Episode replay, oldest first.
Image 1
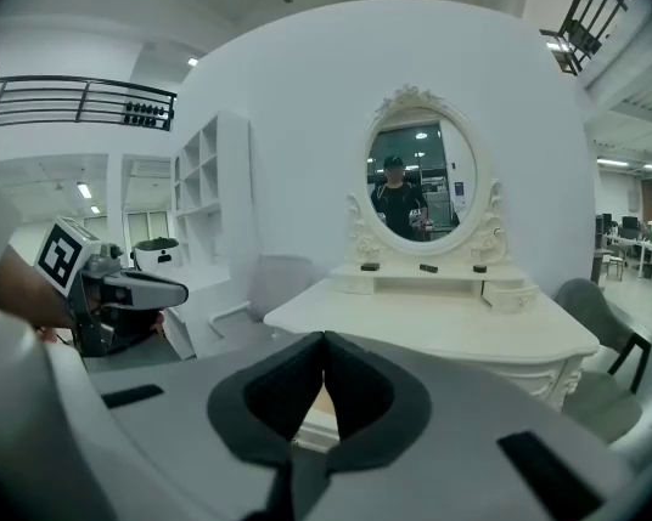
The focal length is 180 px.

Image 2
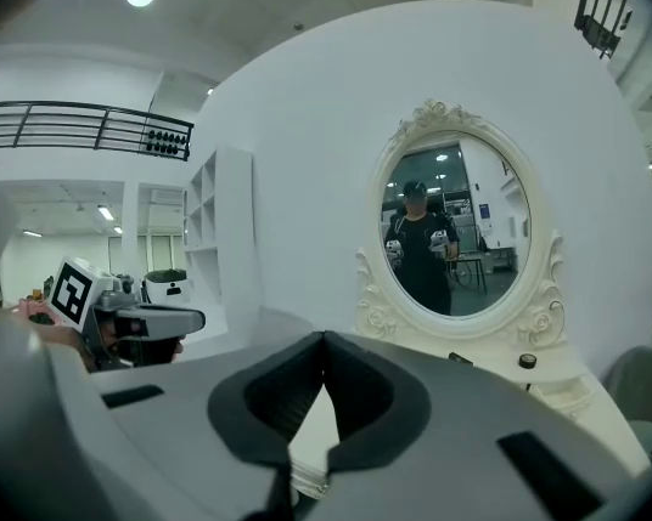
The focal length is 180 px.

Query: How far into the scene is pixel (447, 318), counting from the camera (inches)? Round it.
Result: 19
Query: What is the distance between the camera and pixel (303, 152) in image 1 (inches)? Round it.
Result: 35
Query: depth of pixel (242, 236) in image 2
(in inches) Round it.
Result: 41
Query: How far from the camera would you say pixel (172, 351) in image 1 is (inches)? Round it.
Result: 56
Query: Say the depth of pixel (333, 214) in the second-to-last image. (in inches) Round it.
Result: 34
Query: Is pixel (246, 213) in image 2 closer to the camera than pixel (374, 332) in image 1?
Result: no
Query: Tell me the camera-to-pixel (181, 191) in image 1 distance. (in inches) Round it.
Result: 51
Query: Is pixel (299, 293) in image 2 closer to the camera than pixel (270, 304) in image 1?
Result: yes
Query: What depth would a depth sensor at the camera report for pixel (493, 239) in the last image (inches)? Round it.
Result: 16
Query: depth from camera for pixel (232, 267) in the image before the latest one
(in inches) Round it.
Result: 43
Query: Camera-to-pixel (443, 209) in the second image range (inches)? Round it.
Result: 19
